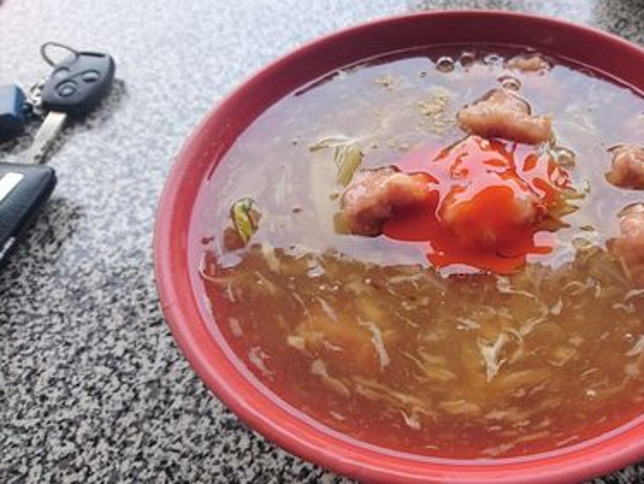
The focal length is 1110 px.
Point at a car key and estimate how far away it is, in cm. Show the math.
Pixel: (69, 93)
Edge pixels: (28, 161), (95, 52)
Size in pixels = √((95 − 28)² + (161 − 52)²) = 128 px
True size ≈ 5.5 cm
Distance = focal length × true size ÷ size in pixels = 1110 × 5.5 ÷ 128 = 47.7 cm
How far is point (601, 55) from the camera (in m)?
0.438
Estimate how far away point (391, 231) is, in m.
0.391
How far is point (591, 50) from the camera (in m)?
0.440
